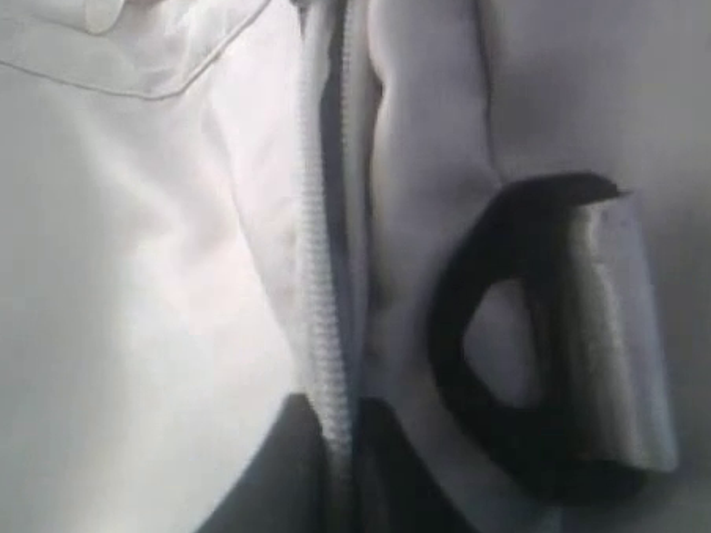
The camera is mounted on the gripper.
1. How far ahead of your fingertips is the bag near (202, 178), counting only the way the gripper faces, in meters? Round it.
0.16 meters
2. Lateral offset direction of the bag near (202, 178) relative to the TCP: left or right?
left
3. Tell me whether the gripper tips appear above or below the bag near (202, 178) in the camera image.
below
